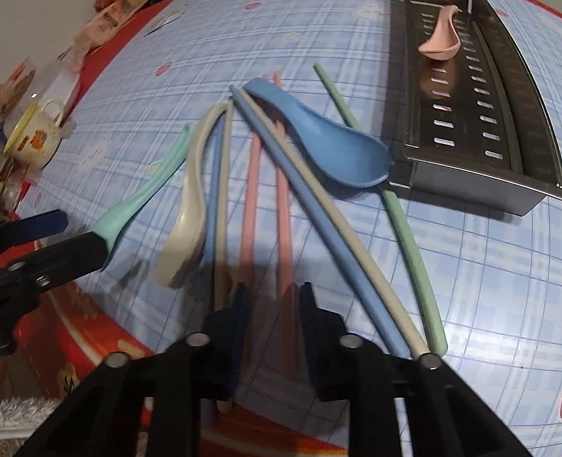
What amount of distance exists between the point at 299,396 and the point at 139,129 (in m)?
0.277

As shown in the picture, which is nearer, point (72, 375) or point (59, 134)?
point (72, 375)

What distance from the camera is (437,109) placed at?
153mm

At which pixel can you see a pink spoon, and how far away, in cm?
(441, 43), 15.2 cm

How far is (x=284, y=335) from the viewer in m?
0.134

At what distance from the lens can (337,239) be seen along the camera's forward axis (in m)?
0.141

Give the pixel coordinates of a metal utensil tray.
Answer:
[537,188]

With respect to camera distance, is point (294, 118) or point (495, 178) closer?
point (495, 178)

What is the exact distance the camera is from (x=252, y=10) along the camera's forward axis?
0.924 ft

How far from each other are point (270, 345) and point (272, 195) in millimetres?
89

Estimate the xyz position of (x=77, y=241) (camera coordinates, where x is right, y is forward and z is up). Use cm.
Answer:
(-9.3, 9.8, -0.7)

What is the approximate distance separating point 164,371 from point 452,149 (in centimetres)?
18.4

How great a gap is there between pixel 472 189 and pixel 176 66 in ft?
1.090

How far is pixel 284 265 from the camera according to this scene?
0.483 feet

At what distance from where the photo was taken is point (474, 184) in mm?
109

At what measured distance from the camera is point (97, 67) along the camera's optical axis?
41.5 cm

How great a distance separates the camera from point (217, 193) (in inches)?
6.99

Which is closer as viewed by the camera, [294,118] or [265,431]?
[265,431]

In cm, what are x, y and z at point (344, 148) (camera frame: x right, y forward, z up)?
(3.7, 14.8, 4.6)
